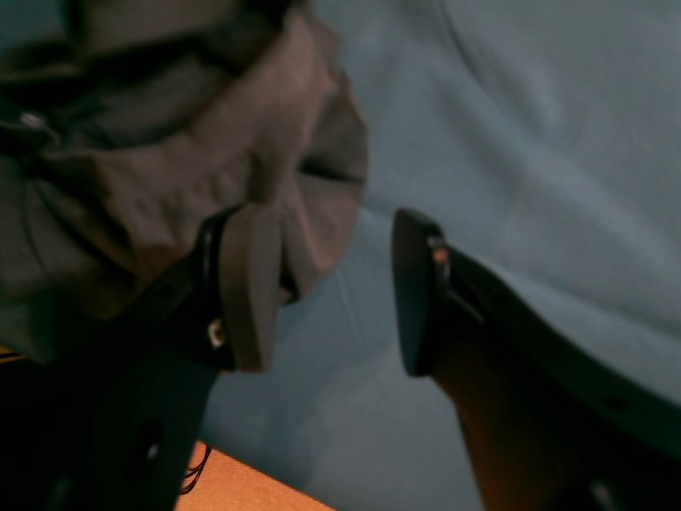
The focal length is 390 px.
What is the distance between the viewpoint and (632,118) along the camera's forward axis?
244 mm

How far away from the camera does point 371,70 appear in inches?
9.77

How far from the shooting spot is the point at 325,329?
22.7 cm

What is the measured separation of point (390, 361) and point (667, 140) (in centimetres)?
21.9

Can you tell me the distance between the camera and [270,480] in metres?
0.219

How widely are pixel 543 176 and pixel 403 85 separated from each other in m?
0.103

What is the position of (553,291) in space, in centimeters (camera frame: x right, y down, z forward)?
(12.6, 2.1, 23.2)

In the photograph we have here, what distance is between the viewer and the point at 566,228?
0.236 meters

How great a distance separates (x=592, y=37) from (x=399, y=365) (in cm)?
24.0

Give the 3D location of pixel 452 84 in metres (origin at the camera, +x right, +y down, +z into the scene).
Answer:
(0.070, -0.108, 0.246)

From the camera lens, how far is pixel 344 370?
0.738 feet

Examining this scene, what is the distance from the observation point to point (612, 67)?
0.247 metres

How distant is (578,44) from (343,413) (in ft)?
0.890

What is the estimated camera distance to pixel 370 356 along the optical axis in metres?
0.226

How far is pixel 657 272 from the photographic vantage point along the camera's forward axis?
23.5 cm

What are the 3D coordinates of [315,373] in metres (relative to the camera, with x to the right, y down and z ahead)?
(-0.015, 0.068, 0.224)

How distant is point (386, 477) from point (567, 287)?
0.501ft

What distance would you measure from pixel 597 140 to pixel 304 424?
24.5 cm
